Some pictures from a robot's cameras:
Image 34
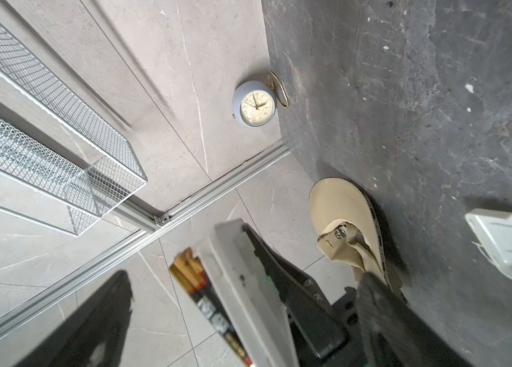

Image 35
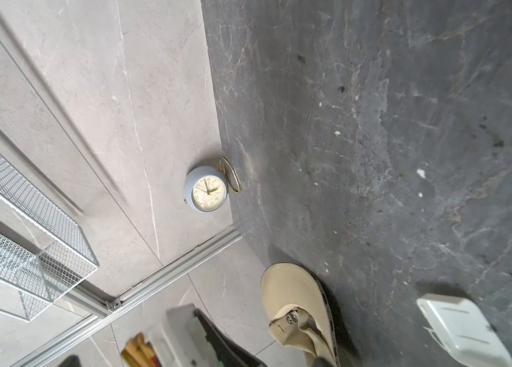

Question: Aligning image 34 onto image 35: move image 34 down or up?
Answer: down

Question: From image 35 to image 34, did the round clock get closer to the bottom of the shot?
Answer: no

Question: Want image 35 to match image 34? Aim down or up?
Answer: down

